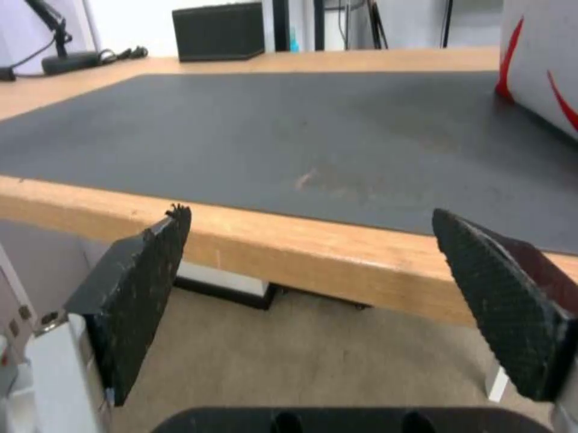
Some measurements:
Prompt: Range to the spot at (41, 64)? Round it.
Response: about 79 centimeters

Prompt: Compare the depth of the spot at (404, 374) and the spot at (515, 136). Which is farther?
Response: the spot at (404, 374)

Prompt: Is the camera closer to the spot at (320, 128) than to the spot at (517, 220)?
Response: no

Prompt: Give me the direct distance from the spot at (540, 274) to the spot at (41, 64). Round it.
Response: about 107 centimeters

